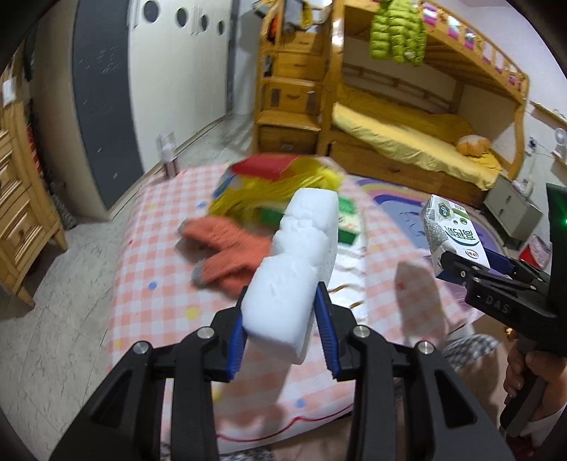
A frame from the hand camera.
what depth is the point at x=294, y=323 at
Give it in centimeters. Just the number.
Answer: 8.9
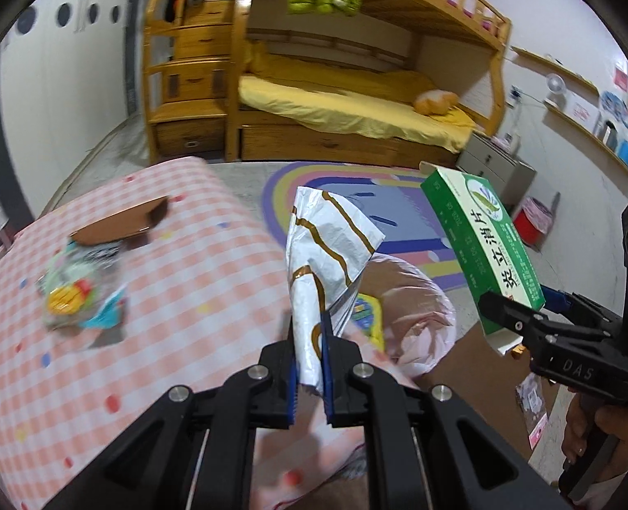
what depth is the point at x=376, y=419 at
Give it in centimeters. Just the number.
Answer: 5.2
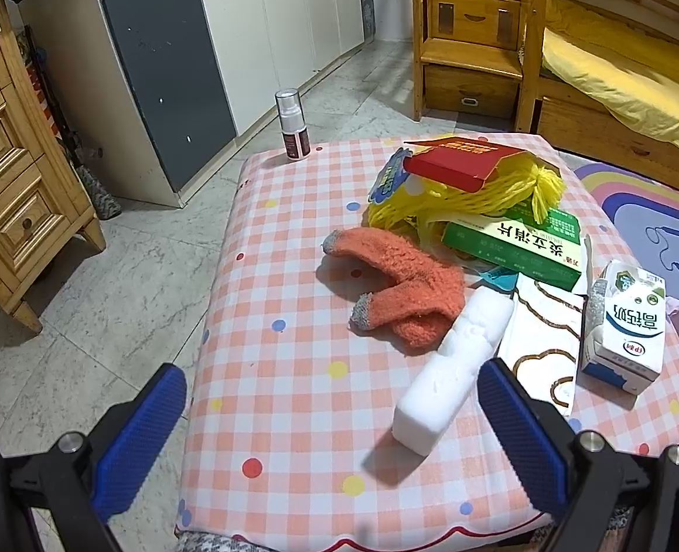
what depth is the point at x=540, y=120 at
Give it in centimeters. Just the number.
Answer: 116.0
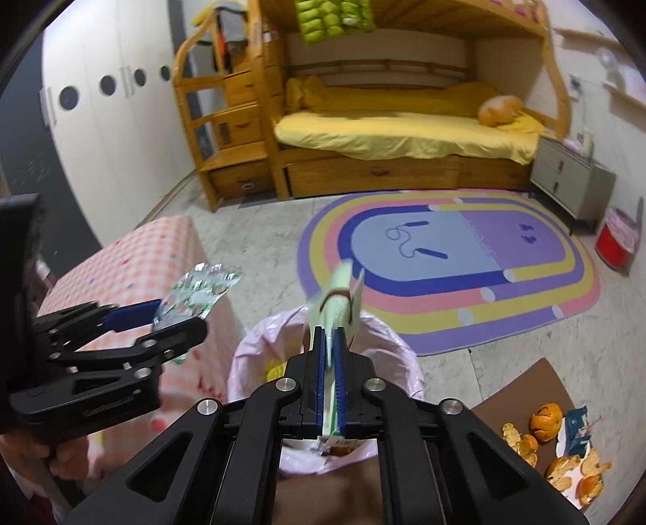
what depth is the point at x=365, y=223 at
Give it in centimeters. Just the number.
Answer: 107.0
